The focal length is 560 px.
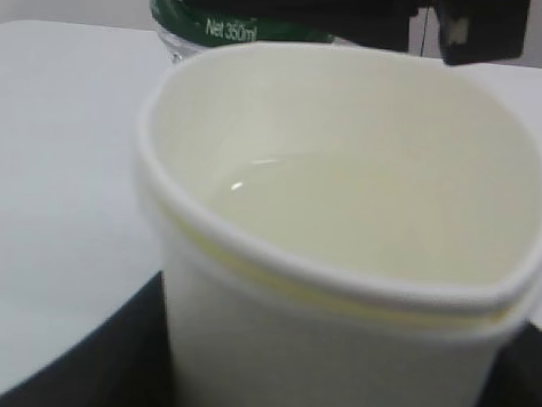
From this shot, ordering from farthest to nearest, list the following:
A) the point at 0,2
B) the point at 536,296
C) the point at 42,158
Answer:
the point at 0,2, the point at 42,158, the point at 536,296

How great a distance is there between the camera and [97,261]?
0.290 meters

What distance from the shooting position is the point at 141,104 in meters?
0.426

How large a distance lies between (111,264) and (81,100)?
0.626 ft

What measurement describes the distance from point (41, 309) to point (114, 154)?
0.426ft

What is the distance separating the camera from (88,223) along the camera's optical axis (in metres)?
0.314

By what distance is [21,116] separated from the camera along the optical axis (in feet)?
1.353

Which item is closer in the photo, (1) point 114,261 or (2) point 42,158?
(1) point 114,261

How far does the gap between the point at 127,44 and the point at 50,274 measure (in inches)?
11.97

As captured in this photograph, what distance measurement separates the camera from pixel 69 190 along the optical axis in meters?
0.339

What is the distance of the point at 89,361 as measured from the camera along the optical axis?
0.080 metres

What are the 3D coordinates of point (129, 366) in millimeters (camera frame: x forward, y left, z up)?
(80, 19, -22)

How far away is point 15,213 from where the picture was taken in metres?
0.322

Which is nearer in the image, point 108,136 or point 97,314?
point 97,314

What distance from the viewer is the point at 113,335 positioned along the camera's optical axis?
8.7 cm

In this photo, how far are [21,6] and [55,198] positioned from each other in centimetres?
37.4

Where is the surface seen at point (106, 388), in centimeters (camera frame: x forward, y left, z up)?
(7.5, 2.1, -2.3)
